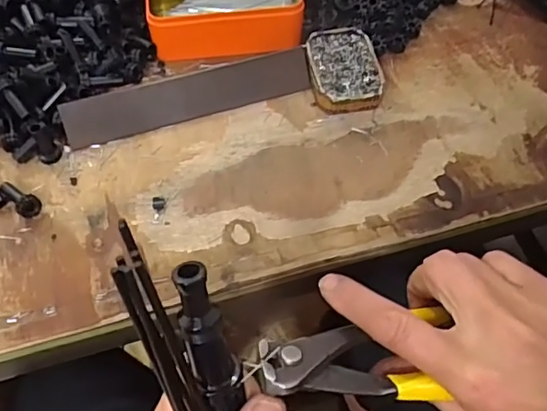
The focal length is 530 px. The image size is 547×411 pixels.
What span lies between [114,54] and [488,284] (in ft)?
1.220

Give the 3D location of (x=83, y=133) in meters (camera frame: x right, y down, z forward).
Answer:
(-0.160, -0.061, 0.448)

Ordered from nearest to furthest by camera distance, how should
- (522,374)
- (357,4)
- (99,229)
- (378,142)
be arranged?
(522,374) < (99,229) < (378,142) < (357,4)

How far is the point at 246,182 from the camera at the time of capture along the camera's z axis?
439 millimetres

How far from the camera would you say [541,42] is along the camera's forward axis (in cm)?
51.2

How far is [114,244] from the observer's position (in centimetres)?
40.6

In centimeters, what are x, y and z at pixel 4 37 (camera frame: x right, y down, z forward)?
(-24.2, -15.1, 47.7)

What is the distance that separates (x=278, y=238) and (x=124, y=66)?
8.39 inches

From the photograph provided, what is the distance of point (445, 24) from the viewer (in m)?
0.529

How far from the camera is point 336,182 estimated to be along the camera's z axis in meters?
0.437

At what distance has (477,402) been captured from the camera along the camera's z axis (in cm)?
22.0

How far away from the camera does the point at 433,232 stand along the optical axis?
0.414 metres

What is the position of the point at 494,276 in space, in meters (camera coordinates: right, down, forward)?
(0.106, 0.034, 0.256)

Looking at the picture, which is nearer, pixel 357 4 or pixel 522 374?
pixel 522 374

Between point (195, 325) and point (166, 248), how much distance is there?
0.644 ft

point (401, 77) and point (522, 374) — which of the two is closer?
point (522, 374)

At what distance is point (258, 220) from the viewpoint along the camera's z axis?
419 mm

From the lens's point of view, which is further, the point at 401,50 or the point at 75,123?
the point at 401,50

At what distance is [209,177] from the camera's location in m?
0.440

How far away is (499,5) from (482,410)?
455 millimetres

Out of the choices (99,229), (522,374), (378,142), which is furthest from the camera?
(378,142)

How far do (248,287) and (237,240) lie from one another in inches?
1.45

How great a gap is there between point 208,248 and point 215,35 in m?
0.215
